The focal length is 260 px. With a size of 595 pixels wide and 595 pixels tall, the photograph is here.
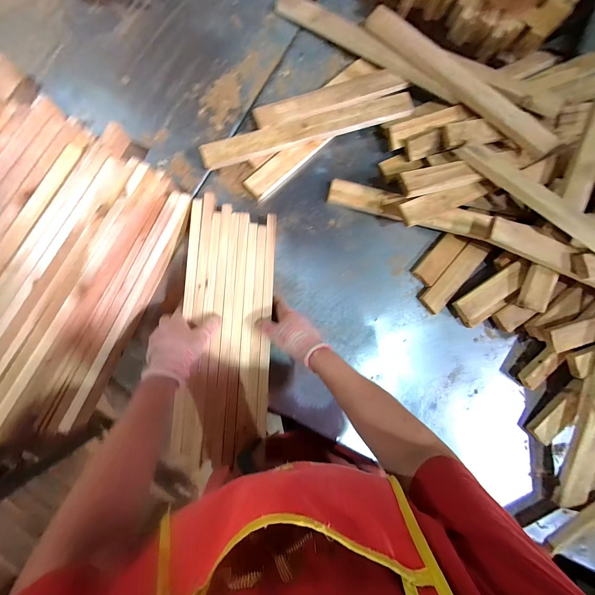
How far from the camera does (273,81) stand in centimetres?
65.7

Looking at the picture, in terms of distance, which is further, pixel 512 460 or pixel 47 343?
pixel 512 460

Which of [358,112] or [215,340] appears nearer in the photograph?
[215,340]

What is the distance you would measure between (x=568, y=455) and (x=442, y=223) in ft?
1.960

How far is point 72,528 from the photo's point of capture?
271 millimetres

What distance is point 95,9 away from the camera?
2.075 feet

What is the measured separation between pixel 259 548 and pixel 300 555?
1.43 inches

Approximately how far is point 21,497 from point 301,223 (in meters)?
1.059

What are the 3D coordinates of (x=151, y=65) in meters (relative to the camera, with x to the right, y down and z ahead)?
(-0.347, -0.549, 0.623)

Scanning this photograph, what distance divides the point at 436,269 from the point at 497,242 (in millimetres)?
134

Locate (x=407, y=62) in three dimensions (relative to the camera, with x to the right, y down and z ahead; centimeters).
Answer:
(26.2, -55.7, 62.4)

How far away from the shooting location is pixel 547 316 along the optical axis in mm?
596

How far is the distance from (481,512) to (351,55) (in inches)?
36.23

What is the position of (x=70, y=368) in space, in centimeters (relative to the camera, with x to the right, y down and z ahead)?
(-42.6, 13.3, 49.4)

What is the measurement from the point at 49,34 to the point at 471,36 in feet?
3.340

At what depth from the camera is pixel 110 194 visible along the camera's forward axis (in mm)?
487

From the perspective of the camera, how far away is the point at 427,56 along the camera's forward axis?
1.990 ft

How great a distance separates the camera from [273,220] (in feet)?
1.828

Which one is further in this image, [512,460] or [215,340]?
[512,460]

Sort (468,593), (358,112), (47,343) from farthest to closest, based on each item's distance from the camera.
(358,112)
(47,343)
(468,593)

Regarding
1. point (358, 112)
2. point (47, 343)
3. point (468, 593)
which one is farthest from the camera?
point (358, 112)

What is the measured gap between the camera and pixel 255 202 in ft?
1.971

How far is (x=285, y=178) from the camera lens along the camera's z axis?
0.608 m
